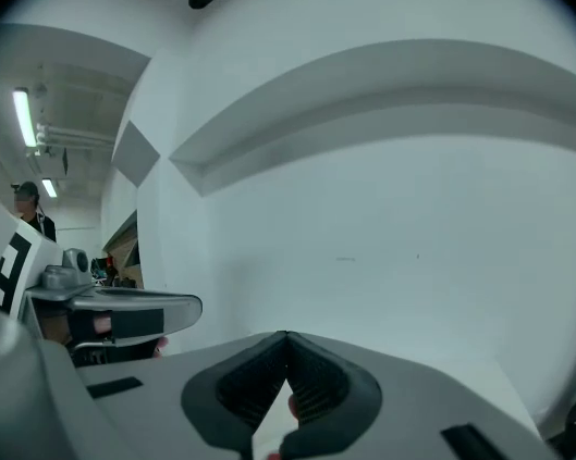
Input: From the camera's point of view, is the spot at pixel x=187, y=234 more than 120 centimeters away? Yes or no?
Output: no
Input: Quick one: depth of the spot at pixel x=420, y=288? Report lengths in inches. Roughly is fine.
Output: Its depth is about 12 inches.
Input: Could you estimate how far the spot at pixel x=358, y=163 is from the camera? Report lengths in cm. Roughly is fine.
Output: That's 39 centimeters.
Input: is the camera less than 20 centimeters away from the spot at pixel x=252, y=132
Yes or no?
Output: no
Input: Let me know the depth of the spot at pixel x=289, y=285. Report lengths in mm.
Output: Roughly 468 millimeters from the viewpoint.
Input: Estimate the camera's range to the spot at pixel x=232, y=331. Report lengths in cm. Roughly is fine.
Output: The depth is 59 centimeters.
